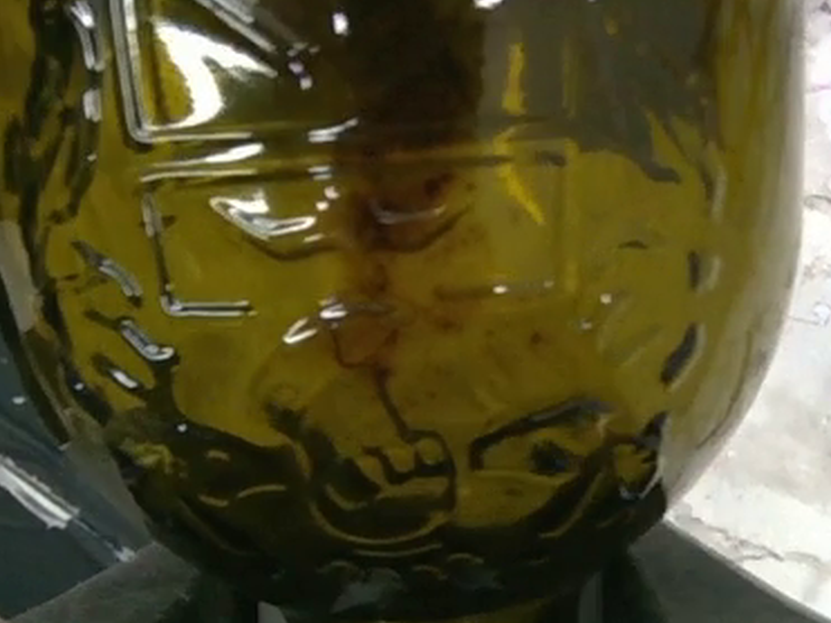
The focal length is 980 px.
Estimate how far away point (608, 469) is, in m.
0.082
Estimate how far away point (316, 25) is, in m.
0.068
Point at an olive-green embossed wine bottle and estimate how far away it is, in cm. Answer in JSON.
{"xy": [372, 32], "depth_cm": 6.8}
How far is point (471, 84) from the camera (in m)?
0.070
